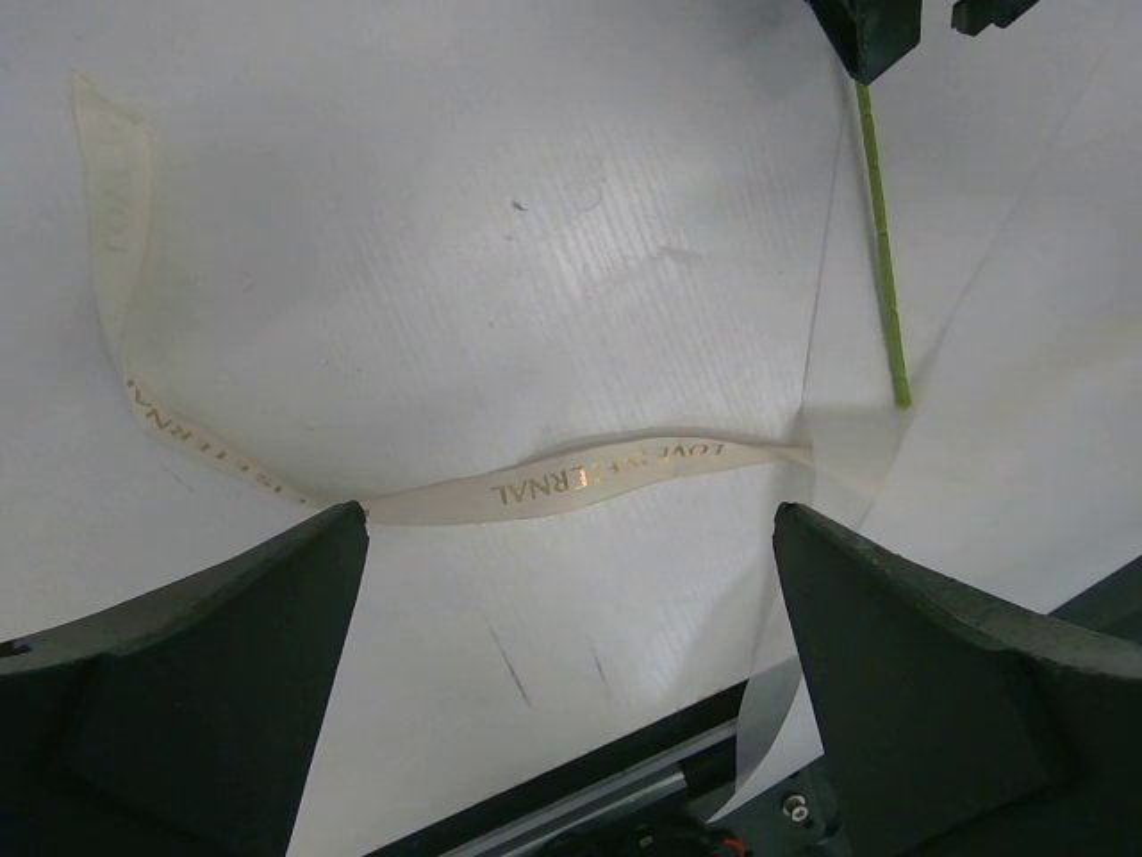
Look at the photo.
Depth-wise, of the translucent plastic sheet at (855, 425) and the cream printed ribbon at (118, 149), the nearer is the cream printed ribbon.
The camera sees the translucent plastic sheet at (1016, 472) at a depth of 37.8 centimetres.
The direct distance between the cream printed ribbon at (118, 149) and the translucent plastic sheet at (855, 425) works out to 33.8 centimetres.
